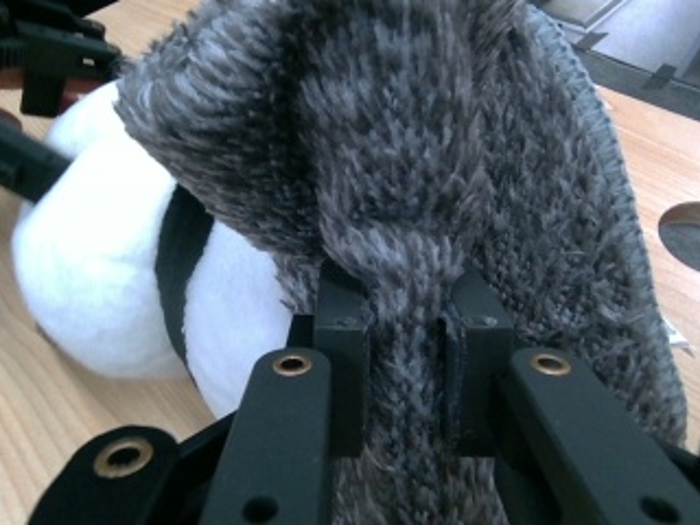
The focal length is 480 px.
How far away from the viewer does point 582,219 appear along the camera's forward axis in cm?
9.6

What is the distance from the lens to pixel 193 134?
0.269ft

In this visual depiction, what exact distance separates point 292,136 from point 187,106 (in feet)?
0.061

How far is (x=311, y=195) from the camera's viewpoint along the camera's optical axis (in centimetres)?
9.2

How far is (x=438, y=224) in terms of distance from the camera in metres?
0.085

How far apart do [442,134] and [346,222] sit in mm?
23

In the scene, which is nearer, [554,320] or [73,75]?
[554,320]

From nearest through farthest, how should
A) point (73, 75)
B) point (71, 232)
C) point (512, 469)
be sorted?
point (512, 469), point (71, 232), point (73, 75)

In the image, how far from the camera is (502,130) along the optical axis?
0.313ft

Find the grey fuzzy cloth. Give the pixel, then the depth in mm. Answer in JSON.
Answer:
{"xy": [438, 141], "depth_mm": 81}

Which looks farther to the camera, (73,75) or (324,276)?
(73,75)

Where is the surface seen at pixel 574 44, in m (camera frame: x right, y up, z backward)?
(0.691, 0.671, -1.451)

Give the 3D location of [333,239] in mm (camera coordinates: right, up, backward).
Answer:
(-3, 4, -89)

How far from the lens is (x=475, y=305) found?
0.081m

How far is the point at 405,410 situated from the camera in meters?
0.084

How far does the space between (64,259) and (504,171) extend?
0.543 ft

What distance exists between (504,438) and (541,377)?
1.2 centimetres

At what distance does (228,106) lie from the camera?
80mm
